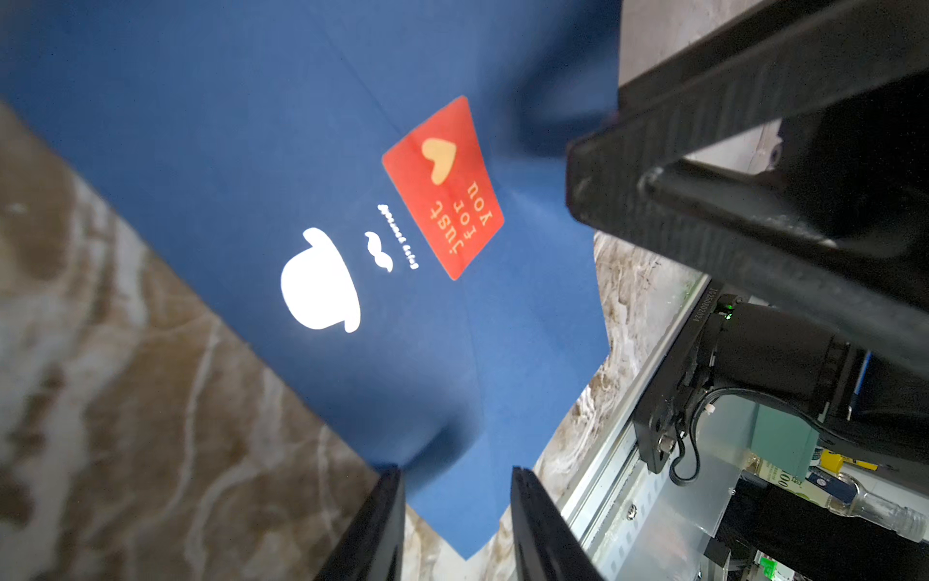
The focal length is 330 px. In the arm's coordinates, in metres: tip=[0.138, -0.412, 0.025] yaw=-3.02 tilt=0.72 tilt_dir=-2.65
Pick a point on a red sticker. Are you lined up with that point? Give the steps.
Red sticker: at (437, 170)
Spot straight below the gripper: (437, 465)
Offset right in the picture: about -0.001 m
Offset up in the picture: about 0.083 m
Picture right, in the arm's axes = (cos(yaw), sin(yaw)) = (cos(-3.02), sin(-3.02)) = (-0.993, -0.121)
Picture up, in the arm's axes = (-sin(yaw), cos(yaw)) = (0.121, -0.993)
Move = offset right * picture right + offset up * picture up = -0.001 * (-0.993, -0.121) + 0.083 * (0.121, -0.993) = (0.011, -0.082) m
Goal = tip + move = (0.138, -0.412) + (0.011, -0.082) = (0.149, -0.494) m
Distance to move = sqrt(0.011^2 + (-0.082)^2) = 0.083 m
Lined up (within 0.02 m)? 0.083 >= 0.02, so no
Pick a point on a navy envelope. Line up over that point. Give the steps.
Navy envelope: at (227, 114)
Spot straight below the gripper: (437, 465)
Offset right in the picture: about -0.044 m
Offset up in the picture: about 0.088 m
Picture right, in the arm's axes = (cos(yaw), sin(yaw)) = (cos(-3.02), sin(-3.02)) = (-0.993, -0.121)
Picture up, in the arm's axes = (-sin(yaw), cos(yaw)) = (0.121, -0.993)
Move = offset right * picture right + offset up * picture up = -0.044 * (-0.993, -0.121) + 0.088 * (0.121, -0.993) = (0.054, -0.082) m
Goal = tip + move = (0.138, -0.412) + (0.054, -0.082) = (0.192, -0.494) m
Distance to move = sqrt(0.054^2 + (-0.082)^2) = 0.098 m
Already lined up (within 0.02 m)? 0.098 >= 0.02, so no
